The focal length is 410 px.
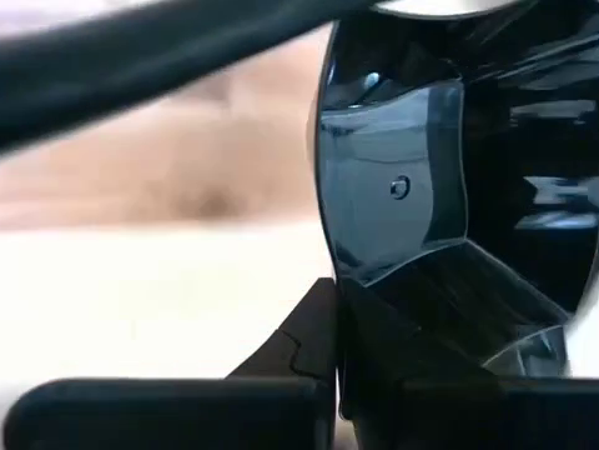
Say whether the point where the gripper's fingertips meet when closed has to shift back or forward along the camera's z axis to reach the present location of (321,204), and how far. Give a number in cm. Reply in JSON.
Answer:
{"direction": "forward", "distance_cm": 6.0}

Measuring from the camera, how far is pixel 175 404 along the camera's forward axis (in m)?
0.035

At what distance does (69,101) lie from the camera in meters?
0.118

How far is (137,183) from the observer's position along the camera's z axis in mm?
134

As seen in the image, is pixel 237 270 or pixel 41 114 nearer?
pixel 41 114

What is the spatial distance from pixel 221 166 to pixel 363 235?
0.228 ft

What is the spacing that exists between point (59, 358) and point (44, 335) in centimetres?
1.0

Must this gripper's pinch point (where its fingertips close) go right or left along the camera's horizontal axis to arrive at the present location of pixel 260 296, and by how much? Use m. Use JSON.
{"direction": "left", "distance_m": 0.027}

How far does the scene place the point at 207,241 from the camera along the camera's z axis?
0.497 ft

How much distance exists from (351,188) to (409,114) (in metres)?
0.040

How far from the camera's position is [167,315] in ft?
0.503

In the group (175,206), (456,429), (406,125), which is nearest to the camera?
(456,429)

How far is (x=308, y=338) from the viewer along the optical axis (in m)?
0.071

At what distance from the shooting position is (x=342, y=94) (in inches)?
6.22

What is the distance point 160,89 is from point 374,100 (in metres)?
0.083

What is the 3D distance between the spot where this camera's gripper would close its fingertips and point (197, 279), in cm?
6.7

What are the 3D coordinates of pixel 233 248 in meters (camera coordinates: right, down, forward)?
(-0.026, 0.009, 0.158)

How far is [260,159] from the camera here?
0.152 metres

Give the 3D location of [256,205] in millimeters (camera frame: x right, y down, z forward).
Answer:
(-17, -7, 157)

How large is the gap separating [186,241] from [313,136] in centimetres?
6.3

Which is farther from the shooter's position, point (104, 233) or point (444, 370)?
point (104, 233)

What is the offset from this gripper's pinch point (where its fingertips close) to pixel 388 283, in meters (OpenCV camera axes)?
(0.031, 0.007, 0.079)

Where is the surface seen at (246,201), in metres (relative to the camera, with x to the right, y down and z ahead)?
(-0.020, -0.009, 0.154)

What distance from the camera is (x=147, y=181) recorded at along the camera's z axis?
13.5 cm

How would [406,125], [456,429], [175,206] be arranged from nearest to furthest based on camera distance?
1. [456,429]
2. [175,206]
3. [406,125]

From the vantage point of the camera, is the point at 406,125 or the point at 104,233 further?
the point at 406,125
